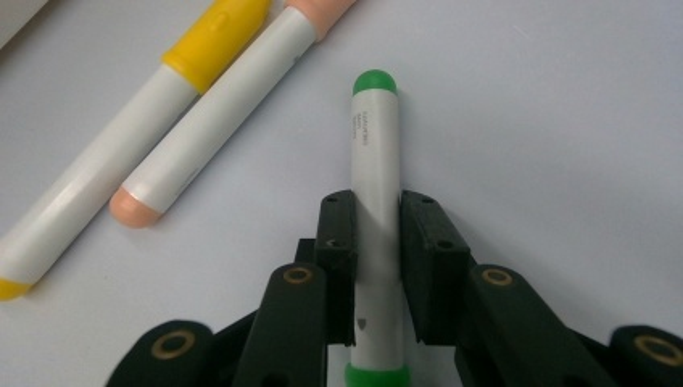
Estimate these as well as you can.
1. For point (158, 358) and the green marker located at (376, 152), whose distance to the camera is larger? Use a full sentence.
In this photo, of point (158, 358) and the green marker located at (376, 152), the more distant one is the green marker located at (376, 152).
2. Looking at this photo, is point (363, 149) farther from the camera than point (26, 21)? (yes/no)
no
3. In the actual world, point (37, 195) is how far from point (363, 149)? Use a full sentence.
Measured point to point, point (37, 195) and point (363, 149) are 11.8 cm apart.
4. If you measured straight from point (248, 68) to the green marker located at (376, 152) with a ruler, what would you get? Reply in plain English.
Straight-line distance, point (248, 68) to the green marker located at (376, 152): 5.6 cm.
